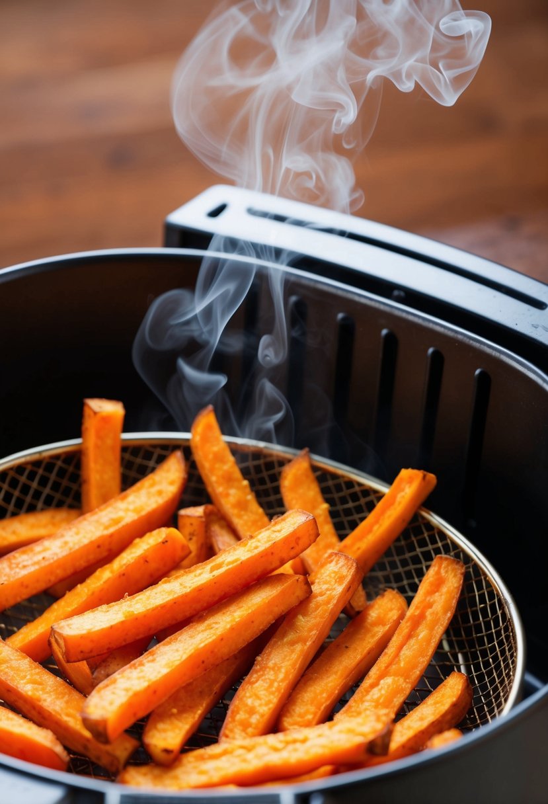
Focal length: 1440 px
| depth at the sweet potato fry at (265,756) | 41.9 cm. |
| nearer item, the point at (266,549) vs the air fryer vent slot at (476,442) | The point at (266,549). |
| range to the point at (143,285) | 58.7 cm. |
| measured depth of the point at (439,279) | 55.8 cm. |
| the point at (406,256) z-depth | 57.9 cm. |
